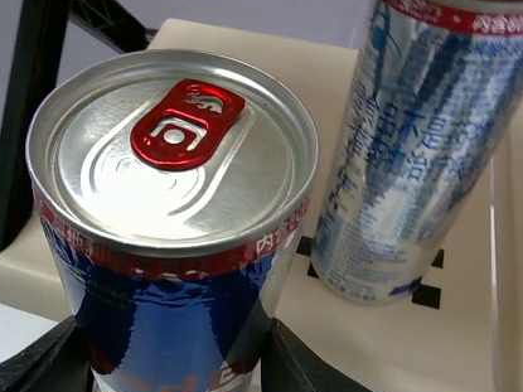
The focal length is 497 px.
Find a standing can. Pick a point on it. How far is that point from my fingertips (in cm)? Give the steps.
Where the fingertips would meet: pixel (173, 328), depth ~ 14.9 cm
Standing can: pixel (434, 132), depth ~ 15.7 cm
Forward = object depth - fingertip depth = 15.7 - 14.9 = 0.8 cm
Right of the fingertips ~ 8.3 cm
Down from the fingertips ~ -6.1 cm
Total distance = sqrt(forward**2 + right**2 + down**2) = sqrt(0.8**2 + 8.3**2 + (-6.1)**2) = 10.3 cm
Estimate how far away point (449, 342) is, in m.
0.212
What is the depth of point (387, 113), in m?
0.161
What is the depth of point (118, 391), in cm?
13.2
